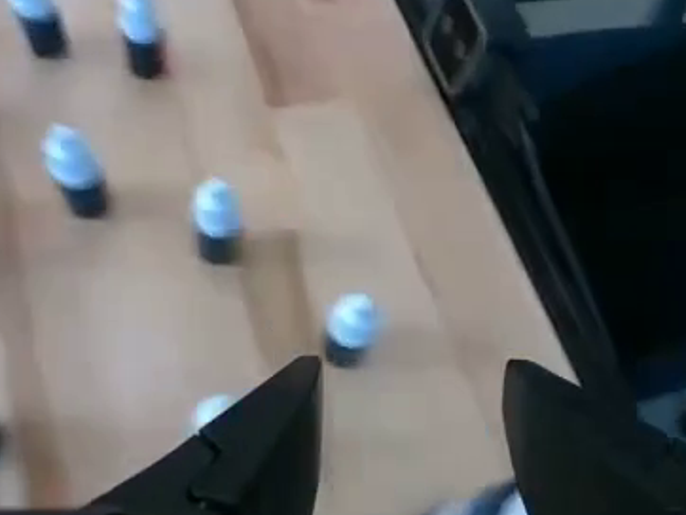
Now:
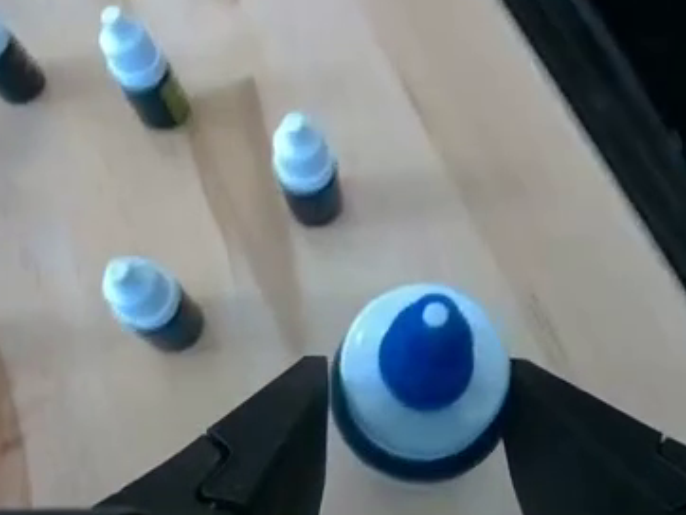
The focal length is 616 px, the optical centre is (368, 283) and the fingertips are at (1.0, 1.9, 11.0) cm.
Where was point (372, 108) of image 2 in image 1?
[391, 272]
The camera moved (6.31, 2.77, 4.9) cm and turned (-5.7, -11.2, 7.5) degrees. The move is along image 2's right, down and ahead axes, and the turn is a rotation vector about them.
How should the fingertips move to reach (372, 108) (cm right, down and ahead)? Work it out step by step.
In image 1: (391, 272)
Lens distortion: small
Without the rotation = (391, 272) rotated by (5.7, 11.2, -7.5) degrees = (509, 198)
Shift in x = 509 - 372 = 137 px
Pixels from centre = 509 - 368 = 141 px
Depth = (focal length * move right - pixels from centre * move ahead) / shift = (616 * 6.31 - 141 * 4.9) / 137 = (3886.96 - 690.9) / 137 = 3196.06 / 137 = 23.3 cm
Right of the camera = (x - centre x) * depth / focal length = (372 - 368) * 23.3 / 616 = 0.2 cm
Down from the camera = (y - centre y) * depth / focal length = (108 - 283) * 23.3 / 616 = -6.6 cm
From the fingertips = (right, down, depth) - fingertips = (0.2, -6.6, 23.3) - (1.0, 1.9, 11.0) = (-0.8, -8.5, 12.3) cm
If I closed now, would that point be between the fingertips? no
